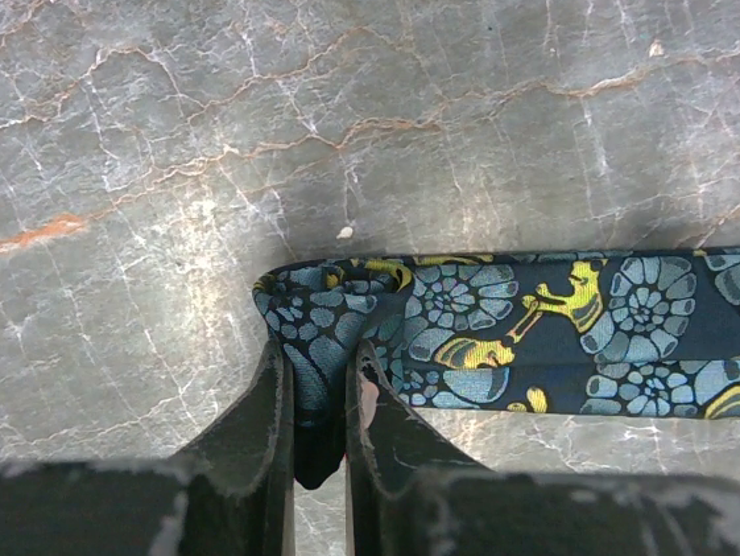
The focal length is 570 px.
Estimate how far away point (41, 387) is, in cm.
18.3
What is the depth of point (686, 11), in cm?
16.5
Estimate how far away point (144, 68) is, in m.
0.163
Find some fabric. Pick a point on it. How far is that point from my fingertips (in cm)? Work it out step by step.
Where the fingertips would meet: pixel (323, 354), depth ≈ 14.9 cm
Fabric: pixel (715, 333), depth ≈ 17.4 cm
Ahead = object depth − fingertip depth = 17.4 − 14.9 = 2.5 cm
Right of the fingertips ≈ 12.0 cm
Down from the fingertips ≈ -0.3 cm
Distance = √(ahead² + right² + down²) = √(2.5² + 12.0² + (-0.3)²) = 12.3 cm
